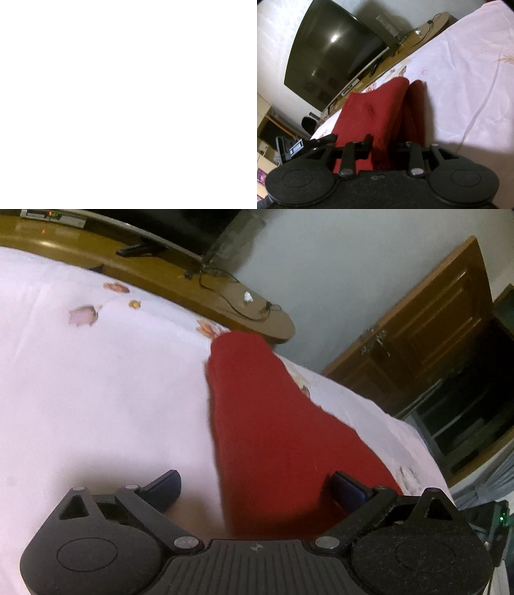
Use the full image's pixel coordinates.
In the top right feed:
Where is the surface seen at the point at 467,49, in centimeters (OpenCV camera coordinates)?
(15.9, -11.1, 16.0)

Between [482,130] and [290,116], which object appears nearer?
[482,130]

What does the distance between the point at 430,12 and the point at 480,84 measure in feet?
3.110

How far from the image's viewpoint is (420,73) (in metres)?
0.235

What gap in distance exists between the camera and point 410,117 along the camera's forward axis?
0.161m

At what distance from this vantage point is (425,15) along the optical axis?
689mm

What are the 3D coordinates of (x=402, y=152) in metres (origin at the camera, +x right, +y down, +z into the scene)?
(0.017, 0.035, 0.093)

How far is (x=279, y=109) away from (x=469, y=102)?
3302 mm

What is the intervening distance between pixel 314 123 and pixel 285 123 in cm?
148.3

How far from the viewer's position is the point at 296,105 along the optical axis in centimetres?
186.3

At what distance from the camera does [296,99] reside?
1.718m

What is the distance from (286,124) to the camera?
2.574 m

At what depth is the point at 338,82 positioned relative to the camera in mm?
1030

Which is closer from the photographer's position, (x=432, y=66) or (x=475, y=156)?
(x=475, y=156)

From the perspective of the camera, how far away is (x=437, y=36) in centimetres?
27.3

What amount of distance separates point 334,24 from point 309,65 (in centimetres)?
46.9

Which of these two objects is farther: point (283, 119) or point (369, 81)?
point (283, 119)

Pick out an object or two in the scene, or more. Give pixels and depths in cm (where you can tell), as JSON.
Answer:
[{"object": "large dark TV", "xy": [334, 52], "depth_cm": 79.9}, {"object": "bedsheet", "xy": [466, 80], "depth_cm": 13.9}, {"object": "red garment", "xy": [372, 112]}]
